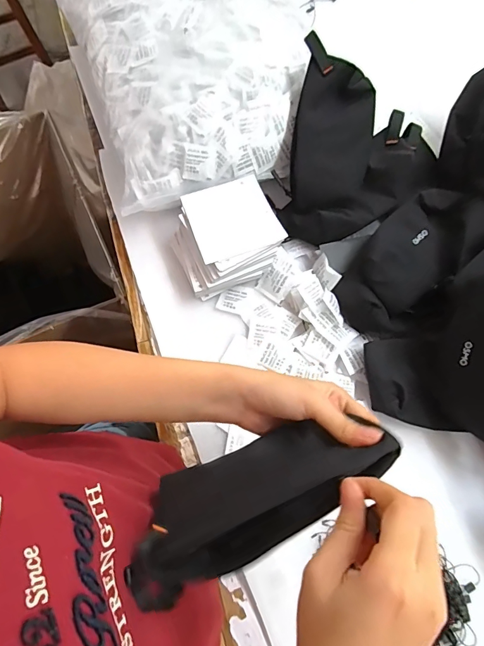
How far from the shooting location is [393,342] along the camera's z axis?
47.9cm

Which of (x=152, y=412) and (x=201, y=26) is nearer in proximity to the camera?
(x=152, y=412)

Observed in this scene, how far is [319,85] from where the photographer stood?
1.704 feet

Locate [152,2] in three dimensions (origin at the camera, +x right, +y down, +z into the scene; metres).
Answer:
(-0.125, -0.446, 0.568)

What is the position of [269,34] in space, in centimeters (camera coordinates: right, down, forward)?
(3.7, -39.2, 55.8)

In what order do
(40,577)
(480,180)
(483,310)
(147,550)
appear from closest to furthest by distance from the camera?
(40,577), (147,550), (483,310), (480,180)

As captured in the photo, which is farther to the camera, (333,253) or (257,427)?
(333,253)

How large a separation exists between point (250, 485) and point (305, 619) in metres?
0.09

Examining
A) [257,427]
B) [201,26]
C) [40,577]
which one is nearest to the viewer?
[40,577]

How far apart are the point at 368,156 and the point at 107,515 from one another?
50.6cm

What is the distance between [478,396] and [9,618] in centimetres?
42.9

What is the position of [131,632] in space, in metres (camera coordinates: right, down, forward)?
(-0.068, 0.190, 0.236)

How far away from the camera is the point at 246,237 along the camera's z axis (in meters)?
0.49

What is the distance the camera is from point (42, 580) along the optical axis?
185mm

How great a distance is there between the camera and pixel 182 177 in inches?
20.46

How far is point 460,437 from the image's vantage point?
1.513 feet

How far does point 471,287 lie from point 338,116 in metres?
0.27

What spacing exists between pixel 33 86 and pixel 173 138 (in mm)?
788

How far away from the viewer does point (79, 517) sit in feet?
0.72

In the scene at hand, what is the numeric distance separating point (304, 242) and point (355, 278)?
0.10m

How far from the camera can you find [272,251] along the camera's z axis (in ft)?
1.66

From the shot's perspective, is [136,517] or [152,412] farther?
[152,412]

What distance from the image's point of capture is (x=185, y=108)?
515 millimetres
